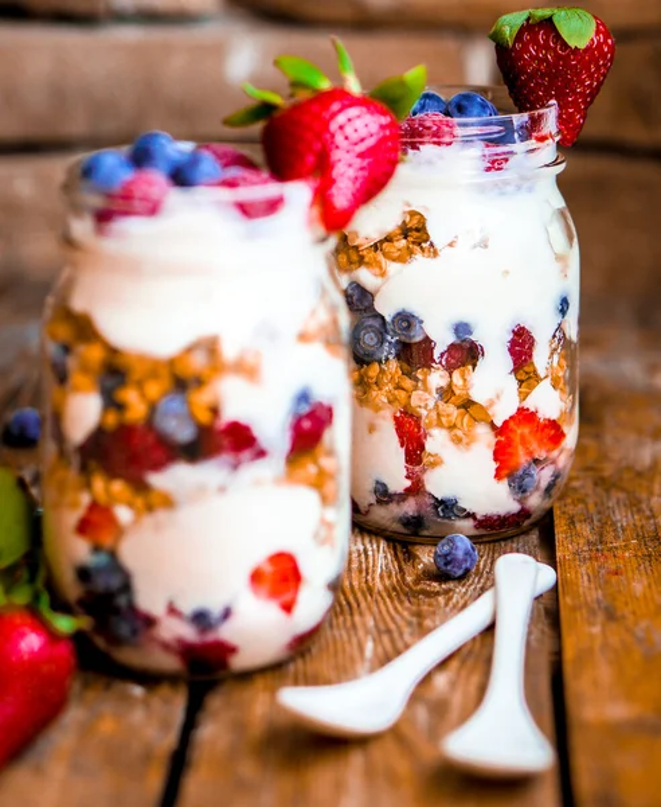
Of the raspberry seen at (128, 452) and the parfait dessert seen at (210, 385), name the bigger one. The parfait dessert, in real size.
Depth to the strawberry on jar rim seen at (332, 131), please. Around 0.450 m.
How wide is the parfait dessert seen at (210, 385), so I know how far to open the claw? 0.080 m or so.
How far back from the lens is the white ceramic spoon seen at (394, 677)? 0.468 m or so.
